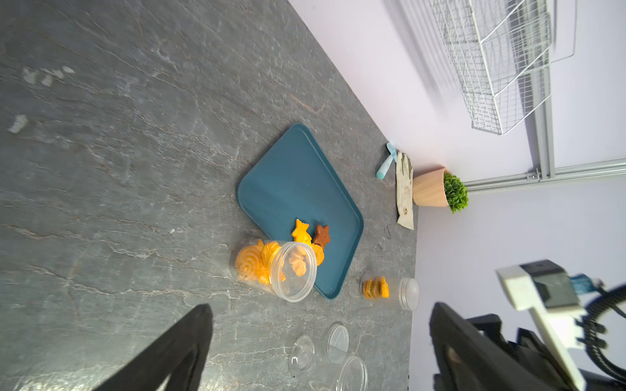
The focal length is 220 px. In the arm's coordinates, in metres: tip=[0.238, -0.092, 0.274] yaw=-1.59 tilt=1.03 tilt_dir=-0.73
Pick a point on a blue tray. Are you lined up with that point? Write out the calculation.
Blue tray: pixel (292, 186)
Spot straight below the gripper: (158, 274)
Gap right in the picture ≈ 0.195 m
Gap up in the picture ≈ 0.138 m
Picture right, in the arm's axes = (cos(yaw), sin(yaw)) = (cos(-1.59), sin(-1.59)) = (-0.019, -1.000)
Picture up, in the arm's axes = (-sin(yaw), cos(yaw)) = (1.000, -0.019)
Move = gap right × picture right + gap up × picture up = 0.195 × (-0.019, -1.000) + 0.138 × (1.000, -0.019) = (0.134, -0.198) m
New position = tip + move = (0.238, -0.092) + (0.134, -0.198) = (0.372, -0.290) m
Distance to move = √(0.134² + (-0.198)²) = 0.239 m
Lined up (within 0.02 m)? 0.239 ≥ 0.02, so no
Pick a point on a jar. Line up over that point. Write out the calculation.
Jar: pixel (275, 266)
Spot straight below the gripper: (158, 274)
Gap right in the picture ≈ 0.081 m
Gap up in the picture ≈ 0.010 m
Picture right, in the arm's axes = (cos(yaw), sin(yaw)) = (cos(-1.59), sin(-1.59)) = (-0.019, -1.000)
Picture up, in the arm's axes = (-sin(yaw), cos(yaw)) = (1.000, -0.019)
Move = gap right × picture right + gap up × picture up = 0.081 × (-0.019, -1.000) + 0.010 × (1.000, -0.019) = (0.008, -0.081) m
New position = tip + move = (0.238, -0.092) + (0.008, -0.081) = (0.246, -0.173) m
Distance to move = √(0.008² + (-0.081)²) = 0.081 m
Lined up already (within 0.02 m)? 0.081 ≥ 0.02, so no
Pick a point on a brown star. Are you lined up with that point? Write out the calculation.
Brown star: pixel (322, 238)
Spot straight below the gripper: (158, 274)
Gap right in the picture ≈ 0.265 m
Gap up in the picture ≈ 0.047 m
Picture right, in the arm's axes = (cos(yaw), sin(yaw)) = (cos(-1.59), sin(-1.59)) = (-0.019, -1.000)
Picture up, in the arm's axes = (-sin(yaw), cos(yaw)) = (1.000, -0.019)
Move = gap right × picture right + gap up × picture up = 0.265 × (-0.019, -1.000) + 0.047 × (1.000, -0.019) = (0.042, -0.266) m
New position = tip + move = (0.238, -0.092) + (0.042, -0.266) = (0.280, -0.358) m
Distance to move = √(0.042² + (-0.266)²) = 0.269 m
Lined up (within 0.02 m)? 0.269 ≥ 0.02, so no
